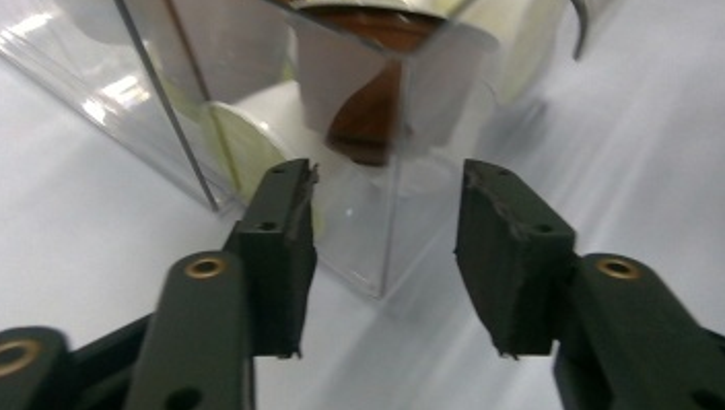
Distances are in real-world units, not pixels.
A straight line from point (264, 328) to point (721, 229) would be 18 cm long.
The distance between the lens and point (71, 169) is 19 cm.
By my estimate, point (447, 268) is 16 cm from the camera.
